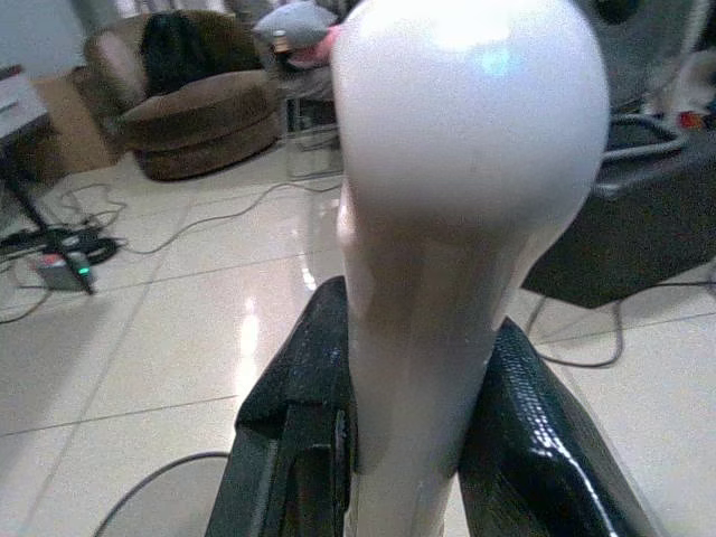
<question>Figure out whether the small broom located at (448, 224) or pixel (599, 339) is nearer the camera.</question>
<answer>The closer one is the small broom located at (448, 224).</answer>
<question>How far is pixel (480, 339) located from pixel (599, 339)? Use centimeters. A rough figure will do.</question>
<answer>The distance is about 98 cm.</answer>
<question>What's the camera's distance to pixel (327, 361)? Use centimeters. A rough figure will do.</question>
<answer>About 7 cm from the camera.</answer>
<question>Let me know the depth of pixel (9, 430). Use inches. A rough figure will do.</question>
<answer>Its depth is about 39 in.</answer>
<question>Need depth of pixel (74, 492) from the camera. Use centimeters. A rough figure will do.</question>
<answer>Maybe 84 cm.</answer>
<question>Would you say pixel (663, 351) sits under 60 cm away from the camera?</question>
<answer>No</answer>
